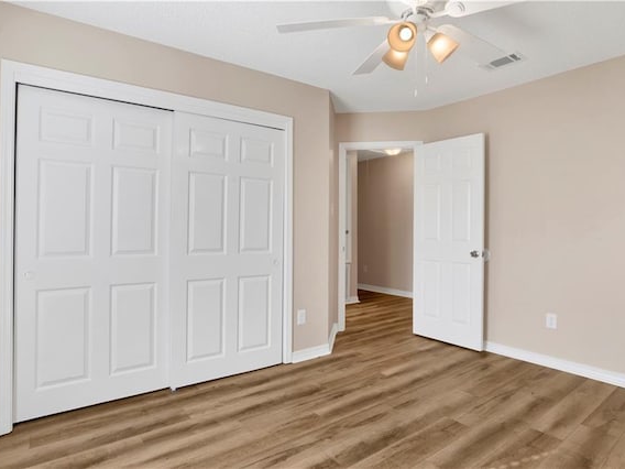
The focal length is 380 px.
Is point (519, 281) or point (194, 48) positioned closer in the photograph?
point (194, 48)

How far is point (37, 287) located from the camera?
2238 mm

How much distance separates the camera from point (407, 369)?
315cm

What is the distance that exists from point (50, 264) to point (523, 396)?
3.25 metres

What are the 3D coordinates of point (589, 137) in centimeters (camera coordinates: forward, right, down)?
(306, 219, -77)

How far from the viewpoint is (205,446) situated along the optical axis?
200 centimetres

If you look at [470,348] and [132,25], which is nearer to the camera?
[132,25]

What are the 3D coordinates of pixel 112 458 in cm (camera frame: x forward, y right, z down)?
(188, -101, 113)

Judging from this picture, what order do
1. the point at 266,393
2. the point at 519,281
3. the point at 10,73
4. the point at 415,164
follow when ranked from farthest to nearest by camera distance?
the point at 415,164 → the point at 519,281 → the point at 266,393 → the point at 10,73

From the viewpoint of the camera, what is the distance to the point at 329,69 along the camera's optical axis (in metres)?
3.06

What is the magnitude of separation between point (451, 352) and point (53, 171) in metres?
3.52

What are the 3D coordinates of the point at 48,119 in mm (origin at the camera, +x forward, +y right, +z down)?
(2264, -1610, -702)

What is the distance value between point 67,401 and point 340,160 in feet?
10.6

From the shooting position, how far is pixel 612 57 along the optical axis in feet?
9.56

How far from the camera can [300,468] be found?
1830 millimetres

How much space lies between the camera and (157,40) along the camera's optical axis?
2.56 m

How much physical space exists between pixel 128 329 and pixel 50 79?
165 cm

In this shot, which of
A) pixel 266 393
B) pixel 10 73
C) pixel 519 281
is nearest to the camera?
pixel 10 73

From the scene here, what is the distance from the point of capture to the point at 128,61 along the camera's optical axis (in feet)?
8.24

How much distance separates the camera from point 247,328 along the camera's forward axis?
306cm

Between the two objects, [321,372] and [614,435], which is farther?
[321,372]

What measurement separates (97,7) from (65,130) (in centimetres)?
75

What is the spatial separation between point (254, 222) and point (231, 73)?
119 cm
